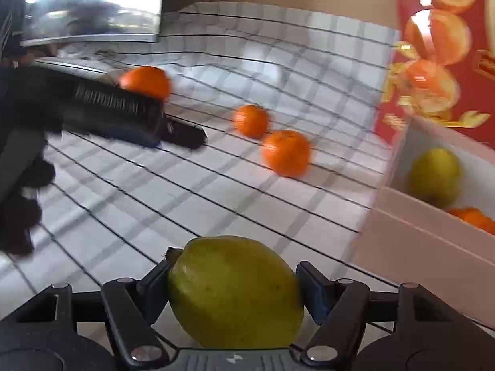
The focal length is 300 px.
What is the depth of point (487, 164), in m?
0.26
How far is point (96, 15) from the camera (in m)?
0.51
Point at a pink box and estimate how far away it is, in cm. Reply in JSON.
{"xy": [407, 241], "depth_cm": 17.1}
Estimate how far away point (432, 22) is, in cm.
25.6
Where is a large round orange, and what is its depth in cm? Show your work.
Position in the image: (287, 149)
Opposite edges: (262, 150), (310, 155)
Apparent size = √((310 - 262)² + (155 - 150)²) = 48 px
True size ≈ 4.7 cm
Distance from the camera = focal length · true size / apparent size = 300 · 4.7 / 48 = 29.4 cm
